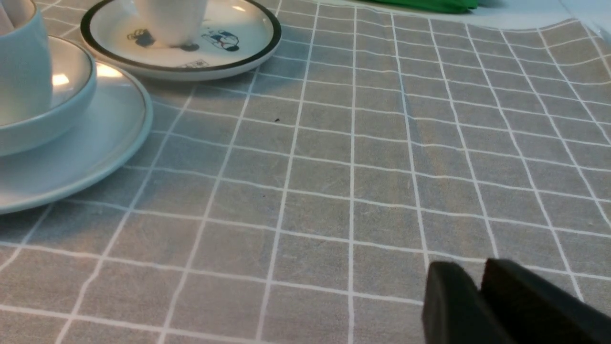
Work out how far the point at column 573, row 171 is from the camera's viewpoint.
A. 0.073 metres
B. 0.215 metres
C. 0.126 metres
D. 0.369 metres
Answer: D
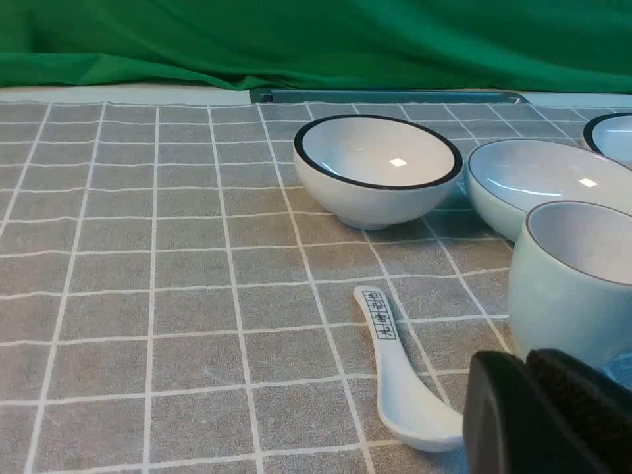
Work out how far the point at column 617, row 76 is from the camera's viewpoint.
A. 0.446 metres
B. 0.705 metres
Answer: B
